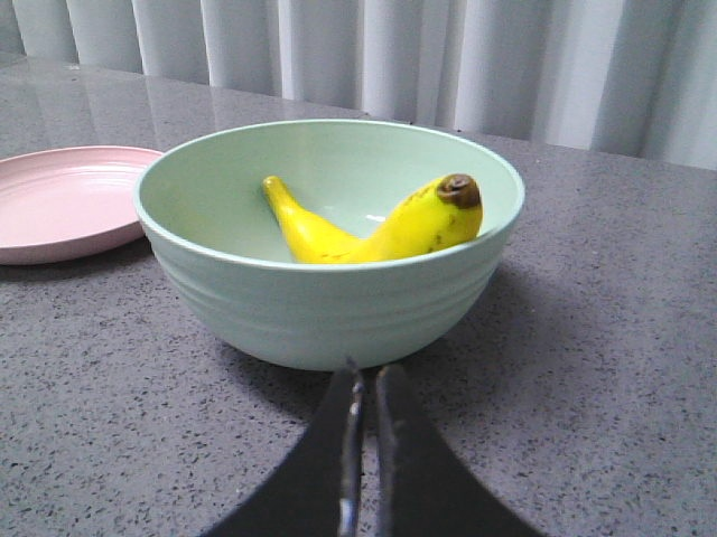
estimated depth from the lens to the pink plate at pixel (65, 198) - 47.3 centimeters
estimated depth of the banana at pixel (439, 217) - 22.9 centimeters
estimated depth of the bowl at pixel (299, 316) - 21.9 centimeters
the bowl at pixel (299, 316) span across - 15.2 centimeters
